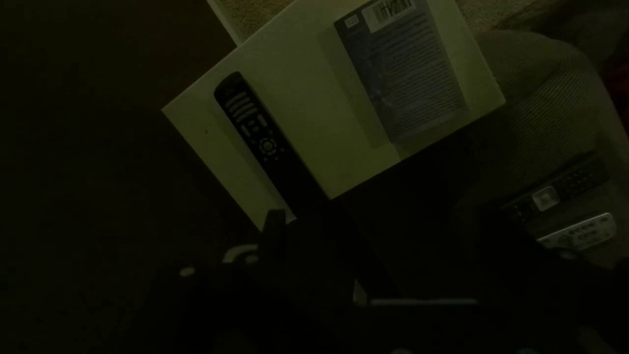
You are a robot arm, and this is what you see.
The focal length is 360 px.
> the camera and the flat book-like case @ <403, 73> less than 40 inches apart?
yes
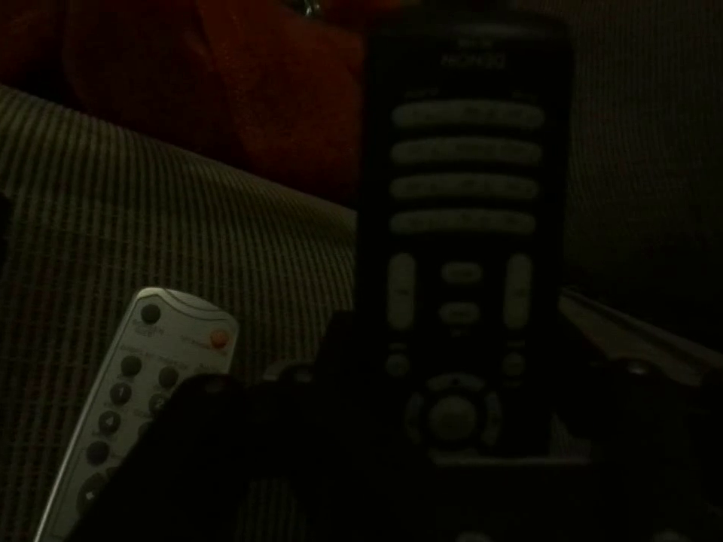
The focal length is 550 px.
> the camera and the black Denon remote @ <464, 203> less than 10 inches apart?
yes
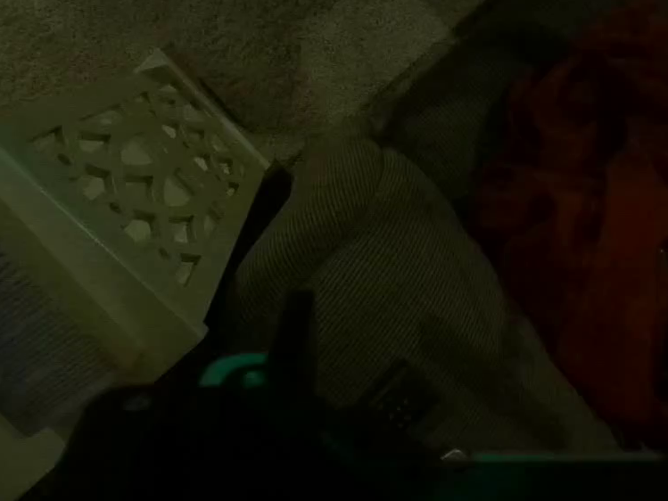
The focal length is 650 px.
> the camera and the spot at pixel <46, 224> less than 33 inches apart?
yes
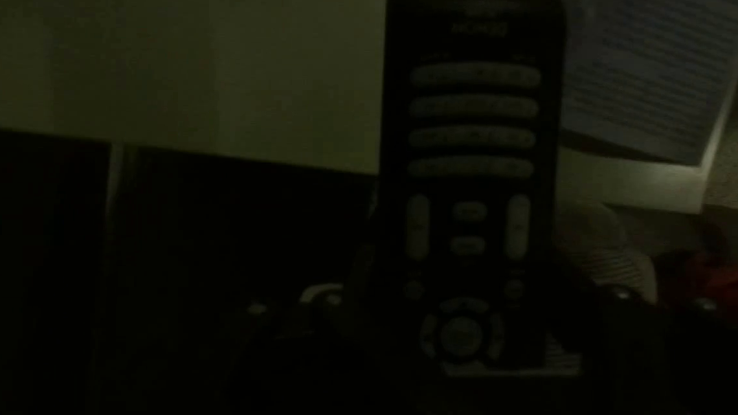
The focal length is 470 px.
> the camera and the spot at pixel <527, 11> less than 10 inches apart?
yes
